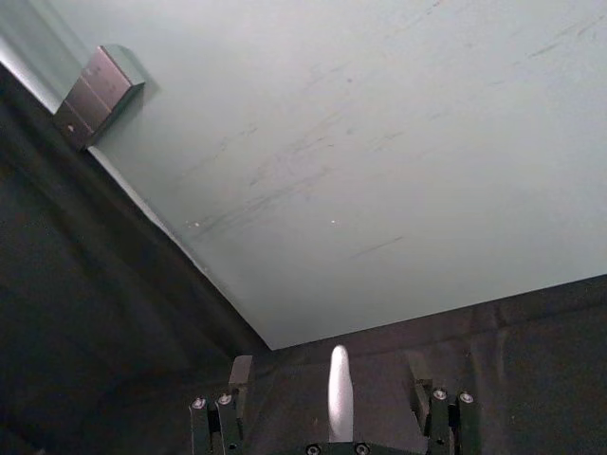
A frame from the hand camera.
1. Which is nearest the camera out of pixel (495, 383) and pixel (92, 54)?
That would be pixel (495, 383).
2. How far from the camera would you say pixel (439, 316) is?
Maybe 39.6cm.
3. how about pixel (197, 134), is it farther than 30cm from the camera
Yes
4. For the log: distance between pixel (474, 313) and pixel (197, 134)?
roughly 61.2cm
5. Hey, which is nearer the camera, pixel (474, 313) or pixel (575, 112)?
Pixel (474, 313) is nearer.
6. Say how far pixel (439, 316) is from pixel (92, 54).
They're about 79.6cm apart.
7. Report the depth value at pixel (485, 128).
Estimated at 57.0cm.
